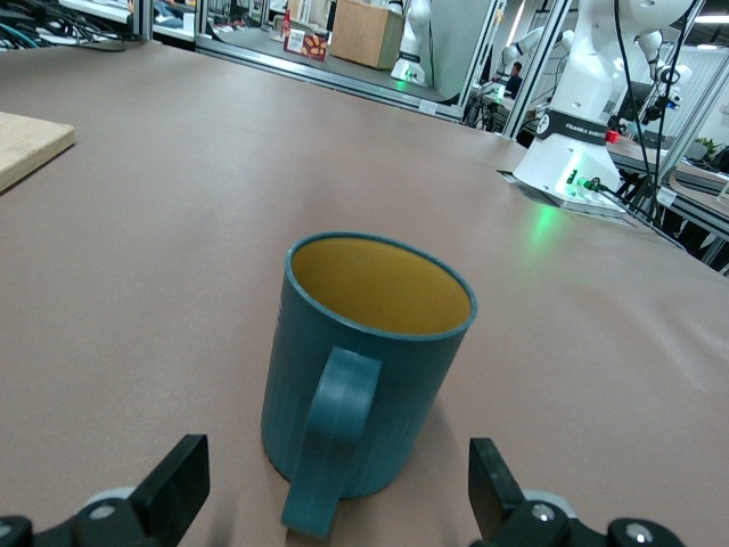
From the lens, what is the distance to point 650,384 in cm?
34.7

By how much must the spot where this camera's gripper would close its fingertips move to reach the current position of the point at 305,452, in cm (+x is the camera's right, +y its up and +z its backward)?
(-1.0, 0.6, 2.2)

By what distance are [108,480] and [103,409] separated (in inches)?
1.50

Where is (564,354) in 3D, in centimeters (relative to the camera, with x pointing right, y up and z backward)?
(15.7, -6.1, -35.2)

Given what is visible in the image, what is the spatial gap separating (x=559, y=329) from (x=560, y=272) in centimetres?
14.9

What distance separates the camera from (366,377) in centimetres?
14.3

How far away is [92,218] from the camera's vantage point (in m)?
0.347

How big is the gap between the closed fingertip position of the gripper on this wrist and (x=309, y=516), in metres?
0.026

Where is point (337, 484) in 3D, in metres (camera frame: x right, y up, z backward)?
(-0.010, -0.069, -0.147)

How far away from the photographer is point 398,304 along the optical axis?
0.215 m

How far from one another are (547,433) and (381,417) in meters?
0.151

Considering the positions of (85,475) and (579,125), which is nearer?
(85,475)

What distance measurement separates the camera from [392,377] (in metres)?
0.156

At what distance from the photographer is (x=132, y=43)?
1.148 metres

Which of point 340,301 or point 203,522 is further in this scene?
point 340,301

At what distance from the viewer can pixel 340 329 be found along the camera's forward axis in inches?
5.80

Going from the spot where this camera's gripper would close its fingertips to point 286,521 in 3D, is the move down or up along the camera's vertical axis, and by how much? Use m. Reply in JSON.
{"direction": "down", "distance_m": 0.025}

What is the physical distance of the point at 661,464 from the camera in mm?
268

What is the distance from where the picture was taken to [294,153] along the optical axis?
0.660m

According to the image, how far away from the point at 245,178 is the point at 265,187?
0.100 feet

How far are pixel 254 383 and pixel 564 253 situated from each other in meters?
0.473

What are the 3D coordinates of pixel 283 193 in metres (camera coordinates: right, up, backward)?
(-0.097, 0.098, -0.506)

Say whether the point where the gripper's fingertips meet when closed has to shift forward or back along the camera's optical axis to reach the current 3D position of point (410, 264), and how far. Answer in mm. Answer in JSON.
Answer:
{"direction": "forward", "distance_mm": 43}

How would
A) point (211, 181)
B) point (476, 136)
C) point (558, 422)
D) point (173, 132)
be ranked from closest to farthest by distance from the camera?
point (558, 422) → point (211, 181) → point (173, 132) → point (476, 136)

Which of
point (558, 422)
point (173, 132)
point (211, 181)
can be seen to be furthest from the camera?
point (173, 132)

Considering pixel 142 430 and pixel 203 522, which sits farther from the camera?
pixel 142 430

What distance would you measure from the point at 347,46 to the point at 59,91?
2298 mm
